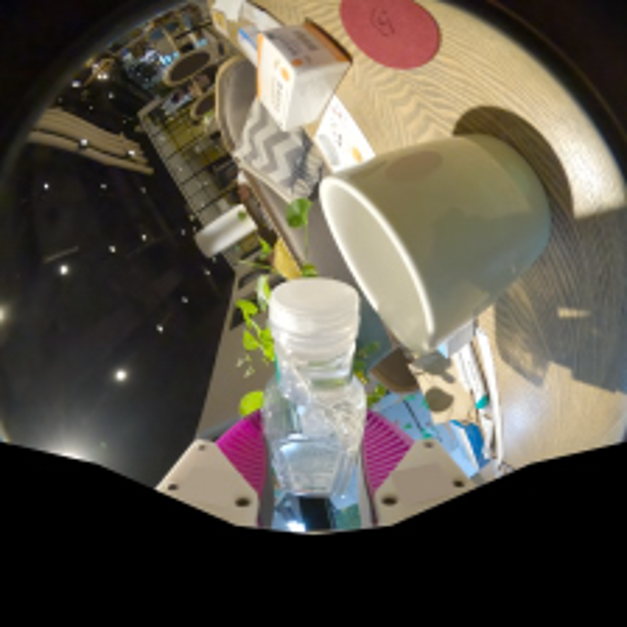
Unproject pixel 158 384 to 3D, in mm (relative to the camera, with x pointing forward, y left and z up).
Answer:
(2470, 1919, -889)

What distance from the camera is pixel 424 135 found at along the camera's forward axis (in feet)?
0.405

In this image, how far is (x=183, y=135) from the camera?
4.248m

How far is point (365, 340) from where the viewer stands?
0.319m

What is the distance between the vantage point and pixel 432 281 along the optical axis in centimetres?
6.1

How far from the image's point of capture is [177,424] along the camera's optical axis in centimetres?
231.3

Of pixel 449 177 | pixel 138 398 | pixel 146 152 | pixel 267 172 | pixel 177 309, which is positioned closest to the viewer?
pixel 449 177

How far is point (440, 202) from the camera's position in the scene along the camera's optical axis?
0.060m

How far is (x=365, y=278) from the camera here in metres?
0.138

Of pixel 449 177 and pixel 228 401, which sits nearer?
pixel 449 177

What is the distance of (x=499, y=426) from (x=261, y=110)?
1224 mm

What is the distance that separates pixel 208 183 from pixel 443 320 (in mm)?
6391

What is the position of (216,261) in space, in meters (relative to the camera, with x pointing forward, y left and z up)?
(5.620, 2.388, 1.257)

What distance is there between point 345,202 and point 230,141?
1323 mm

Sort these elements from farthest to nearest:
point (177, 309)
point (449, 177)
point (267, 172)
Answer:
point (177, 309) → point (267, 172) → point (449, 177)

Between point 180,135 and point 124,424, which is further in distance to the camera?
point 180,135

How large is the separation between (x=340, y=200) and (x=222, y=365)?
304.1 cm

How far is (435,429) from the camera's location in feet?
3.569

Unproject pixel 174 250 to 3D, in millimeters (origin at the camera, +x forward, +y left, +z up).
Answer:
(4386, 2889, 1293)

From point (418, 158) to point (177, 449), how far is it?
2.965m

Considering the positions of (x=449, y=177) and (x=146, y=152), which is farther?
(x=146, y=152)

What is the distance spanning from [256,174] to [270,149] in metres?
0.241

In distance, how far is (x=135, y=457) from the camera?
1.558 m
